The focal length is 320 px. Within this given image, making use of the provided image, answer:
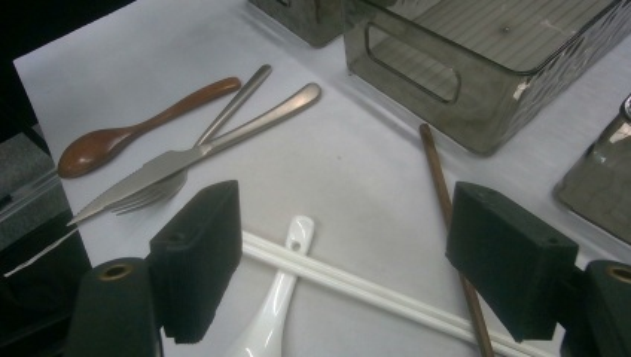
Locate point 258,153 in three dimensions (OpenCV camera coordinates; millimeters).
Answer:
(-46, -20, 264)

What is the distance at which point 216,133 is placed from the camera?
0.933 feet

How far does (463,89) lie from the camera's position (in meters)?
0.199

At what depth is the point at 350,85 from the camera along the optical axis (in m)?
0.289

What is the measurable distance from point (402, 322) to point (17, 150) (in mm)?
1768

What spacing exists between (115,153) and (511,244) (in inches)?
12.32

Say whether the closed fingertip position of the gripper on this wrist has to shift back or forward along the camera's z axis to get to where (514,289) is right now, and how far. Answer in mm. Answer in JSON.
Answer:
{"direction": "back", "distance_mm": 40}

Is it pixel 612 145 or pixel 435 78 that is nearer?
pixel 612 145

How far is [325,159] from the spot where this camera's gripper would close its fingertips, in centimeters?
14.0

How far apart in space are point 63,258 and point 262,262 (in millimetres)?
222

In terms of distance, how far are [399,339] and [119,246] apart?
0.205 meters

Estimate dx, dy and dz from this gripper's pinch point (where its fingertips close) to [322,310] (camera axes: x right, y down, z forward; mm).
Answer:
(-5, 72, 81)

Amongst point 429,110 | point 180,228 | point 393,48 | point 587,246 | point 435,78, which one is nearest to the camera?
point 180,228

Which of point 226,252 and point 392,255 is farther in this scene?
point 392,255

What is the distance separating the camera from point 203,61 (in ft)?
1.119

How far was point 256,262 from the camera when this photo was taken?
21.6 cm

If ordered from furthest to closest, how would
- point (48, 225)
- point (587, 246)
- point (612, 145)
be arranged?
point (48, 225) > point (587, 246) > point (612, 145)

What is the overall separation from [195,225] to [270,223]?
0.158 meters

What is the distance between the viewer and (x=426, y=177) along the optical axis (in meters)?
0.229

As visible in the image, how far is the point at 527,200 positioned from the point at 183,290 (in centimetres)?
21.8

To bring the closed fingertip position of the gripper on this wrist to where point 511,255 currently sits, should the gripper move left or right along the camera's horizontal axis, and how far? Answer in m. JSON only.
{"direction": "right", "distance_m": 0.036}

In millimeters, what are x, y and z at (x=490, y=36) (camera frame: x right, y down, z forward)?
(158, -128, 290)

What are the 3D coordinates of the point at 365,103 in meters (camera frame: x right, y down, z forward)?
(0.043, -0.064, 0.275)

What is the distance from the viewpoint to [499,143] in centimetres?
21.8

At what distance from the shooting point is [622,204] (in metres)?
0.169

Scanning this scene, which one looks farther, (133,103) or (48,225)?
(48,225)

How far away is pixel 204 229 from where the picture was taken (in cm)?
7.2
